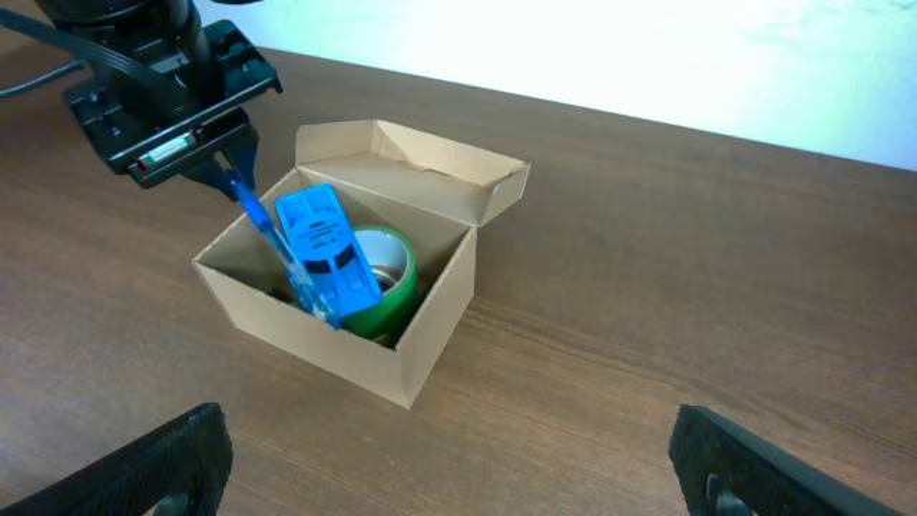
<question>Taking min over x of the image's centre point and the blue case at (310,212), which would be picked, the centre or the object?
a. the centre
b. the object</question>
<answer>b. the object</answer>
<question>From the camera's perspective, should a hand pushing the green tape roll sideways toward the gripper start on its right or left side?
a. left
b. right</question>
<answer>a. left</answer>
